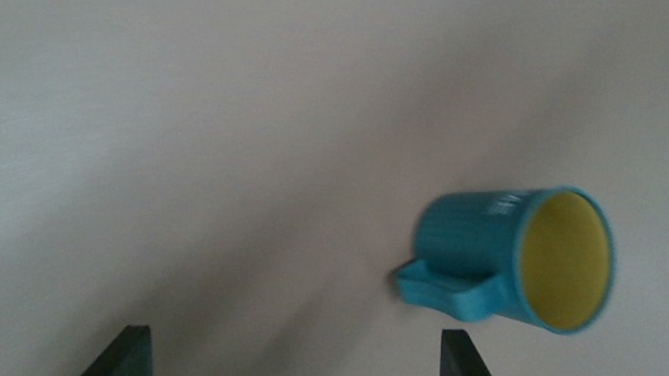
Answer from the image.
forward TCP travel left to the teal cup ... 12 centimetres
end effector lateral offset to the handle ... Right 9 centimetres
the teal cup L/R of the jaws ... Right
